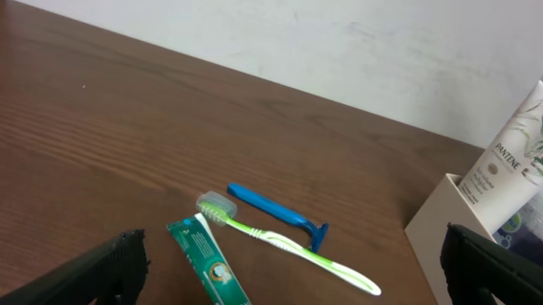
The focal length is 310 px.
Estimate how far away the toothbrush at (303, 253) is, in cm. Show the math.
Physical size ~ 18.7 cm
Endpoints: (197, 205), (380, 289)
Apparent size = sqrt((380 - 197)**2 + (289 - 205)**2) = 201 px
Depth = focal length * physical size / apparent size = 310 * 18.7 / 201 = 28.8 cm
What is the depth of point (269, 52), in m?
0.589
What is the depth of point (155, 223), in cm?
27.9
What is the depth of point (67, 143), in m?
0.326
